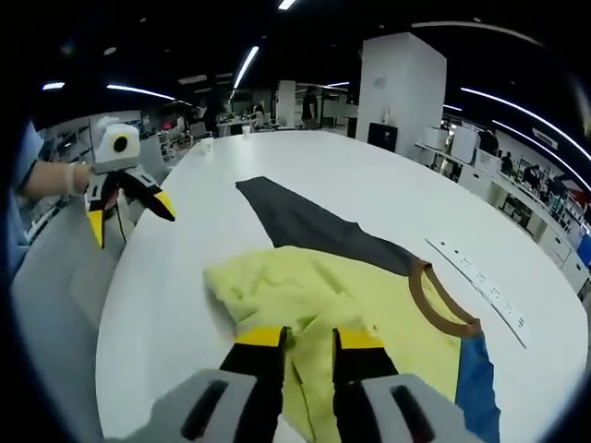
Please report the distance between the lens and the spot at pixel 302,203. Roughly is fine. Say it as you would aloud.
three hundred ninety-nine millimetres
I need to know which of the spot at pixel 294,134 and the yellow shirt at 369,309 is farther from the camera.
the spot at pixel 294,134
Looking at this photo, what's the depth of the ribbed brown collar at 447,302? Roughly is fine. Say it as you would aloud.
one hundred ninety-nine millimetres
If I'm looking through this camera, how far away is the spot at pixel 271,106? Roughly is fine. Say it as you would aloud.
four thousand seven hundred thirty-nine millimetres
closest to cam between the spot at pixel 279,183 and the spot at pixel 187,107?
the spot at pixel 279,183
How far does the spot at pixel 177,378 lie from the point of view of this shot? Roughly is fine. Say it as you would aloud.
one hundred nineteen millimetres
